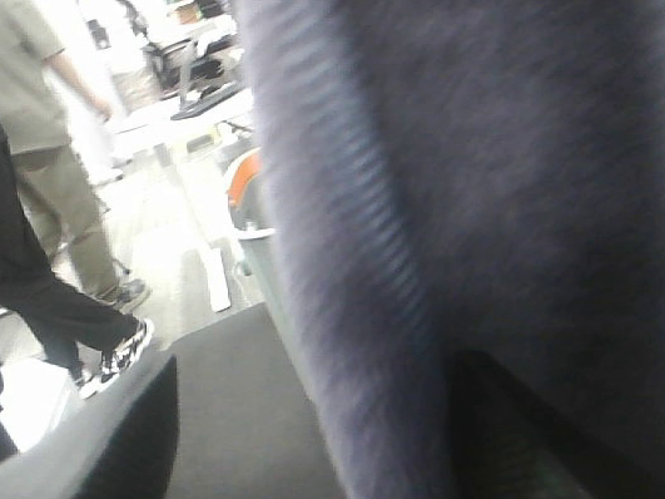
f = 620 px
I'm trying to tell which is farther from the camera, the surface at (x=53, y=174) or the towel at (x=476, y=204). the surface at (x=53, y=174)
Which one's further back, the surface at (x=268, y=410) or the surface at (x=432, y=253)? the surface at (x=268, y=410)
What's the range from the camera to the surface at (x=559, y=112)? It's about 10.8 cm away.
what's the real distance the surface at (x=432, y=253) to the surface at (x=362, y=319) My estimate is 1.9 cm.
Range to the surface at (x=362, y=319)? 10.4 cm, roughly.
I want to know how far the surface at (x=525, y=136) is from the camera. It's 10.9 cm away.
